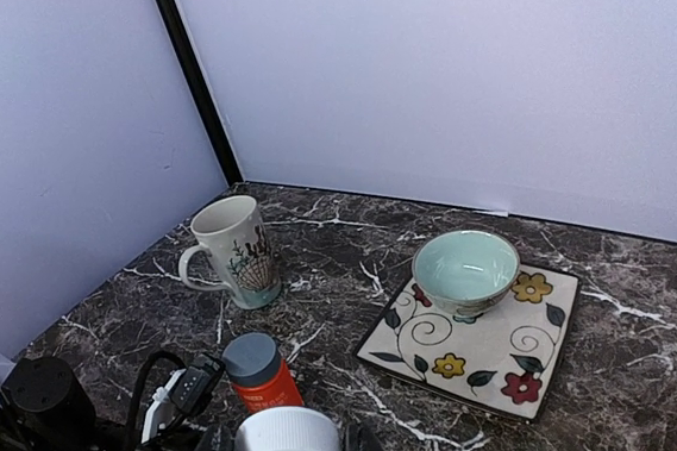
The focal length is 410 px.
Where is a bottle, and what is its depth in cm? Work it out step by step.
Location: (262, 380)
Opposite edges: (234, 388), (285, 364)
Apparent size = √((285 - 234)² + (388 - 364)²) = 56 px
Physical size ≈ 5.0 cm
Depth = focal length · physical size / apparent size = 410 · 5.0 / 56 = 36.6 cm
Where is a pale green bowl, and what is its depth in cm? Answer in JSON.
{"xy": [465, 269], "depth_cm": 43.9}
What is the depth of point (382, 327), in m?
0.445
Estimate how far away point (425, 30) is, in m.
0.515
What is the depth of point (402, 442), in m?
0.337
